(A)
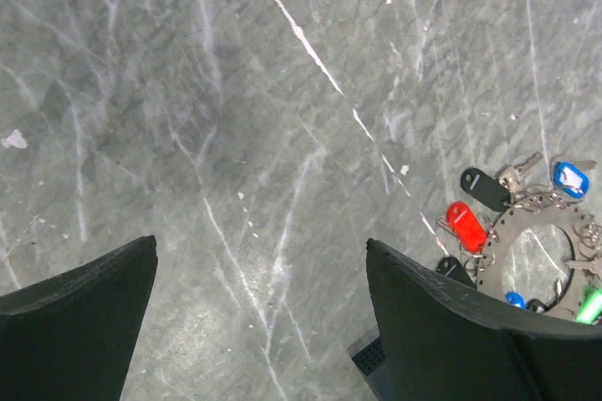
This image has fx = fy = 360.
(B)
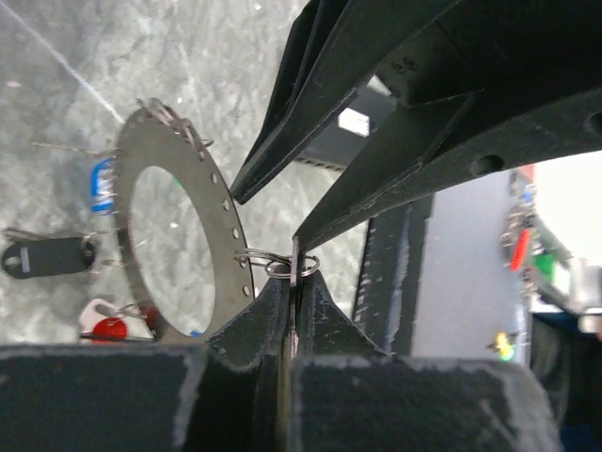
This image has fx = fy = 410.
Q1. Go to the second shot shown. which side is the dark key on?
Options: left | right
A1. left

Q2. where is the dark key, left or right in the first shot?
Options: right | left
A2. right

